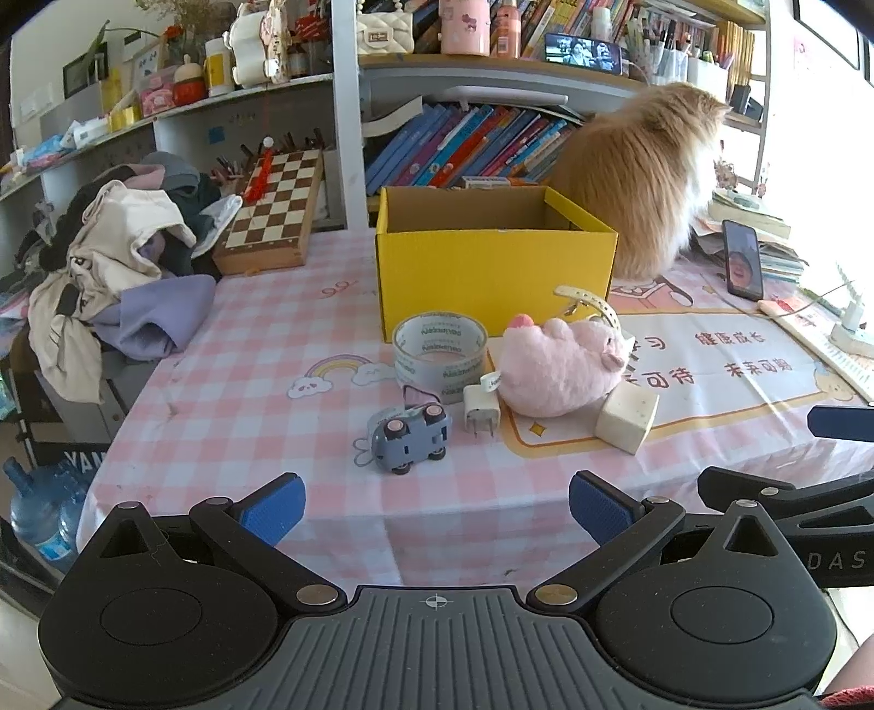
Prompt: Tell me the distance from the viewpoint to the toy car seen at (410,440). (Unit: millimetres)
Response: about 278 mm

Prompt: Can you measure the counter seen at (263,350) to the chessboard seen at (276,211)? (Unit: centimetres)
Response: about 30.5 cm

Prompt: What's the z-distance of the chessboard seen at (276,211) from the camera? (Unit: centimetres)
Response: about 58.9 cm

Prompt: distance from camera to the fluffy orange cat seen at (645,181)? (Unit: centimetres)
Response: about 49.8 cm

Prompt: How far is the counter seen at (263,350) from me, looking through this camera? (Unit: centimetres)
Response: about 41.6 cm

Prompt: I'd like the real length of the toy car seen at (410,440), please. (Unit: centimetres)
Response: about 5.9 cm

